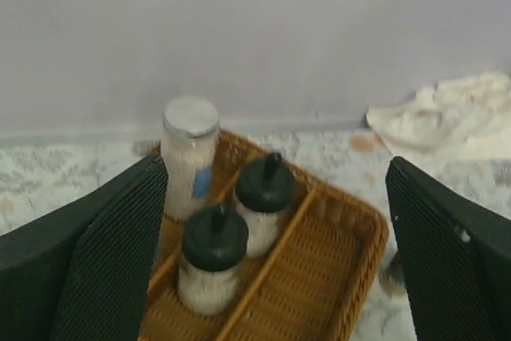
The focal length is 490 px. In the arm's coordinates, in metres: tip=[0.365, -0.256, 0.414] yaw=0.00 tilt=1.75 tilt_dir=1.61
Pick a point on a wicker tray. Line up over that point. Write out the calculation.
Wicker tray: pixel (281, 333)
Where the gripper would land: below the picture
Offset right in the picture ≈ 0.088 m
Offset up in the picture ≈ 0.142 m
Picture right, in the arm's axes = (cos(yaw), sin(yaw)) = (cos(0.00), sin(0.00)) = (1.000, 0.000)
Picture up, in the arm's axes = (-sin(yaw), cos(yaw)) = (0.000, 1.000)
Move = offset right × picture right + offset up × picture up = 0.088 × (1.000, 0.000) + 0.142 × (0.000, 1.000) = (0.088, 0.142) m
New position = tip + move = (0.365, -0.256) + (0.088, 0.142) = (0.453, -0.114) m
Length of the move = √(0.088² + 0.142²) = 0.167 m
Lined up before the move (within 0.02 m)? 0.167 ≥ 0.02, so no
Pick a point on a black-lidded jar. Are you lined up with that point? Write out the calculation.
Black-lidded jar: pixel (217, 233)
Where the gripper would land: below the picture
Offset right in the picture ≈ 0.001 m
Offset up in the picture ≈ 0.174 m
Picture right, in the arm's axes = (cos(yaw), sin(yaw)) = (cos(0.00), sin(0.00)) = (1.000, 0.000)
Picture up, in the arm's axes = (-sin(yaw), cos(yaw)) = (0.000, 1.000)
Move = offset right × picture right + offset up × picture up = 0.001 × (1.000, 0.000) + 0.174 × (0.000, 1.000) = (0.001, 0.174) m
New position = tip + move = (0.365, -0.256) + (0.001, 0.174) = (0.366, -0.082) m
Length of the move = √(0.001² + 0.174²) = 0.174 m
Lined up (within 0.02 m)? 0.174 ≥ 0.02, so no
